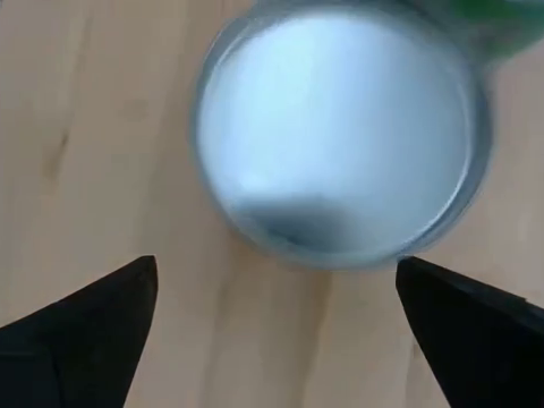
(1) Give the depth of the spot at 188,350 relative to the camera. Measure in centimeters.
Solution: ~16 centimeters
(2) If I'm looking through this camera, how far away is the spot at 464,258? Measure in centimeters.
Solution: ~17 centimeters
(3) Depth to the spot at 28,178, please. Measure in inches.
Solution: ~7 inches
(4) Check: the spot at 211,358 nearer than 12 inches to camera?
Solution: yes
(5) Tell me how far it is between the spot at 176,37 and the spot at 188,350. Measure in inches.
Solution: ~6 inches
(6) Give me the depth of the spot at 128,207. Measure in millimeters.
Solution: ~170 millimeters
